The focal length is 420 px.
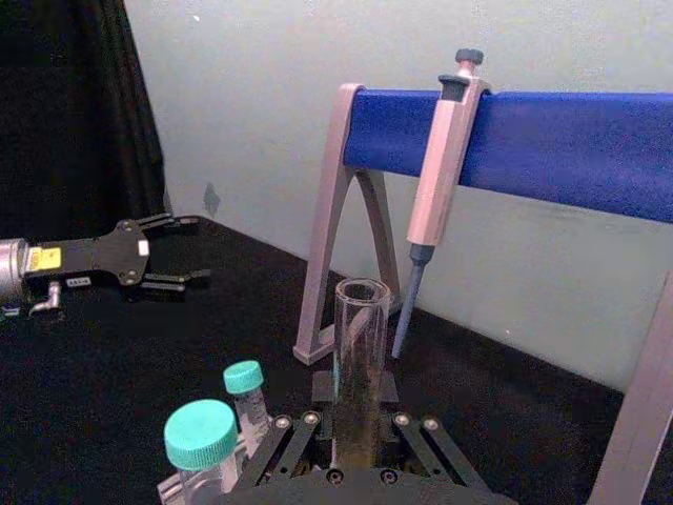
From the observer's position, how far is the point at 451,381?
0.41m

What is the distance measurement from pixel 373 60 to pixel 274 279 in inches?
12.92

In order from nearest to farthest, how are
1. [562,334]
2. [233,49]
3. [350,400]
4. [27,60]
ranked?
[350,400], [562,334], [233,49], [27,60]

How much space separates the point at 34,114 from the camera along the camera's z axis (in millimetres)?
822

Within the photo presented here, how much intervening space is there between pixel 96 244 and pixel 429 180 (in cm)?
30.2

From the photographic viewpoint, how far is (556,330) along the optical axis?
0.42 m

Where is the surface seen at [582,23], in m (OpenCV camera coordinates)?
(0.198, -0.183, 0.327)

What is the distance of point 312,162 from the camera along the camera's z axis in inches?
23.96

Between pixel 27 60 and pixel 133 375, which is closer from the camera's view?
pixel 133 375

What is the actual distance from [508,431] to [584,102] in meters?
0.26

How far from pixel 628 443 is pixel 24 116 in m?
1.04

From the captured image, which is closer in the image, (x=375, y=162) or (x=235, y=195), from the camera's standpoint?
(x=375, y=162)

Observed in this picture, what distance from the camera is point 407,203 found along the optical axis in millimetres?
507

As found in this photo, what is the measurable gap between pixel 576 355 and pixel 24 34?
1.05 meters

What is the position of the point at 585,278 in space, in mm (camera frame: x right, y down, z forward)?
(236, 24, 386)

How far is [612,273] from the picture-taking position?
36.8 centimetres

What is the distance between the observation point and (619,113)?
0.23 metres

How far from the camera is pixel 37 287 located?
35.0 centimetres

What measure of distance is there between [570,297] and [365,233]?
0.870ft

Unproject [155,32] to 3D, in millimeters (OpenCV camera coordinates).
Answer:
(-349, -432, 802)

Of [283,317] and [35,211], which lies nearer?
[283,317]

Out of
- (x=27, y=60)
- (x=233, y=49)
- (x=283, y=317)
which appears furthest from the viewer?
(x=27, y=60)

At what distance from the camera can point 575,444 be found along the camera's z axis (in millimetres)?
334
